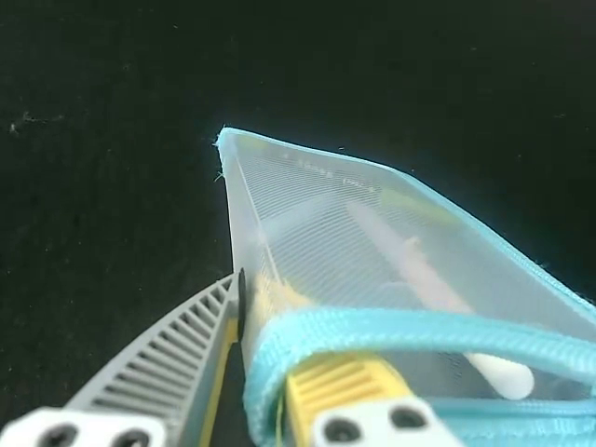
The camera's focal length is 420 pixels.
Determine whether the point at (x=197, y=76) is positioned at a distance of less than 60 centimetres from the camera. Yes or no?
Yes

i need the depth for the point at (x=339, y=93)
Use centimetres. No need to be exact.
34 centimetres

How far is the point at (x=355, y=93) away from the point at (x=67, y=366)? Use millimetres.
278 millimetres

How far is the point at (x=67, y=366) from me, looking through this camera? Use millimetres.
248 millimetres

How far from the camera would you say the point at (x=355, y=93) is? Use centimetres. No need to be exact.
34 centimetres

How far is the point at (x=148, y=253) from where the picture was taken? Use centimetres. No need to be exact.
28 centimetres

